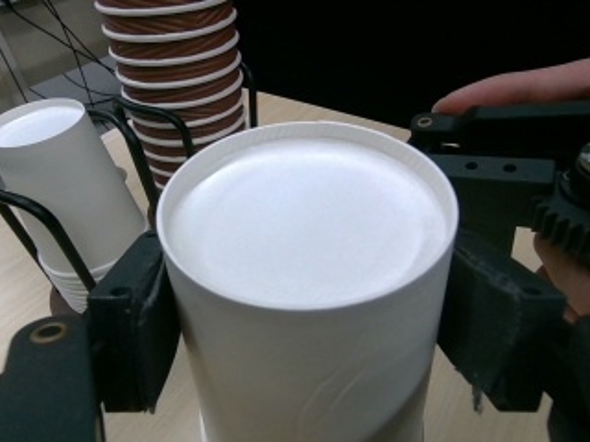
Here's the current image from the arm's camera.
In camera coordinates, the surface at [281, 199] has a depth of 0.083 m.
The surface at [224, 93] is farther from the camera than the surface at [52, 150] by 0.069 m.
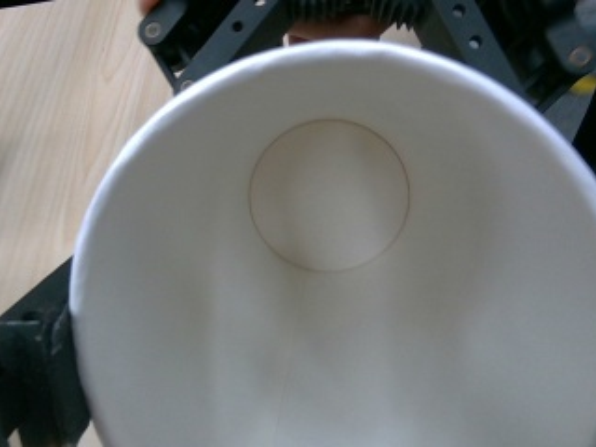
In camera coordinates, the surface at [116, 99] has a depth of 0.303 m.
